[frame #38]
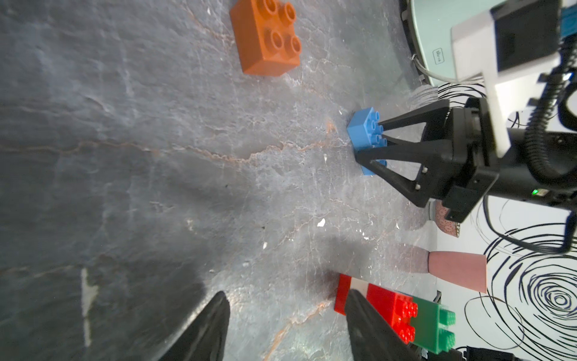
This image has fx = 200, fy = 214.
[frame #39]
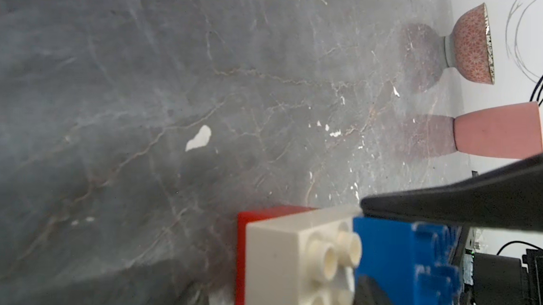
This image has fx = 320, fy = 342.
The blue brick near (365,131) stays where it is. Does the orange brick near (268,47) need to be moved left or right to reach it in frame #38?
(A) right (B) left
A
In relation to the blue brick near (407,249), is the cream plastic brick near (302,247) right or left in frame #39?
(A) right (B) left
B
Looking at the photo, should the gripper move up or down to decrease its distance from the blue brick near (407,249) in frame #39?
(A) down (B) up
B
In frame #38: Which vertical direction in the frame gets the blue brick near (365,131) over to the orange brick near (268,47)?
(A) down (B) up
B
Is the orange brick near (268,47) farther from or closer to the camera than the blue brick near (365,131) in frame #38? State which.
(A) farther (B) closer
B
